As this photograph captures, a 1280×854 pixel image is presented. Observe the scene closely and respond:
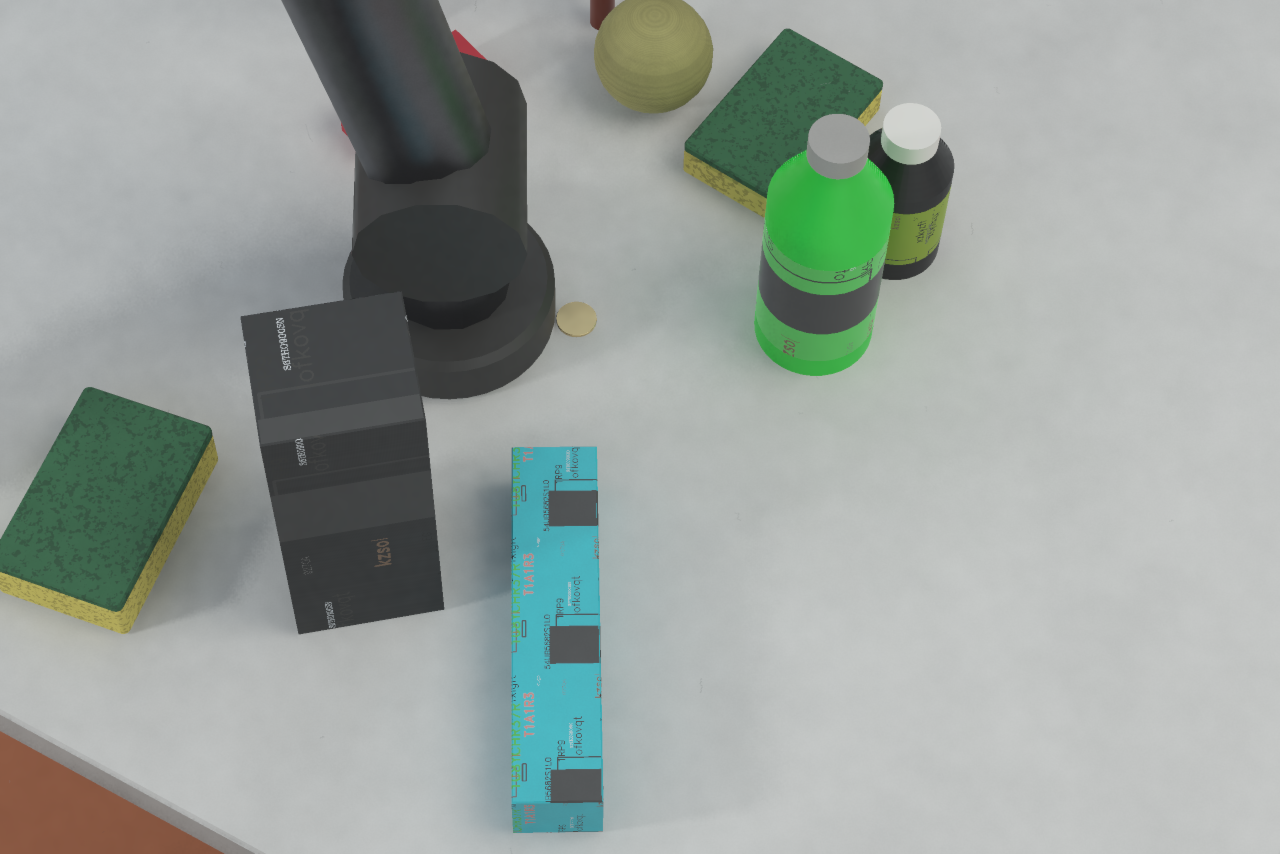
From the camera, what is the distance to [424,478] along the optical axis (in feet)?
4.050

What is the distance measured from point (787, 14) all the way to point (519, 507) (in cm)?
38.1

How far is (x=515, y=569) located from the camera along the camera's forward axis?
52.05 inches

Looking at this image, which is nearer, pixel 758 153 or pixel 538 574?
pixel 538 574

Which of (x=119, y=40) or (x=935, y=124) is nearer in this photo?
(x=935, y=124)

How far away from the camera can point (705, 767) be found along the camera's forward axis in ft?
4.303

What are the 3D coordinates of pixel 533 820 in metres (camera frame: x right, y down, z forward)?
(-0.051, 0.188, 1.278)

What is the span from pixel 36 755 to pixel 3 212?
0.780 meters

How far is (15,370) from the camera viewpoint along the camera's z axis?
1420mm

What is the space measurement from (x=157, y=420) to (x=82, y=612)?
0.350 ft

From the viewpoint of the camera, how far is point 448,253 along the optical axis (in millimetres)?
1312

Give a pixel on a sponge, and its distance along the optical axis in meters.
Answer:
[106, 509], 1.342 meters

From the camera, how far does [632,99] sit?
1.480 meters

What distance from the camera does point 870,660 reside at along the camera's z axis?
134.3cm

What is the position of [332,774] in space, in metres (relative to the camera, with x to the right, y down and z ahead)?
(-0.150, 0.170, 1.306)

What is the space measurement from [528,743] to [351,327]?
22.0 centimetres

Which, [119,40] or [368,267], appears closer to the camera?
[368,267]

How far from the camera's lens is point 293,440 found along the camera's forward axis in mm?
1183
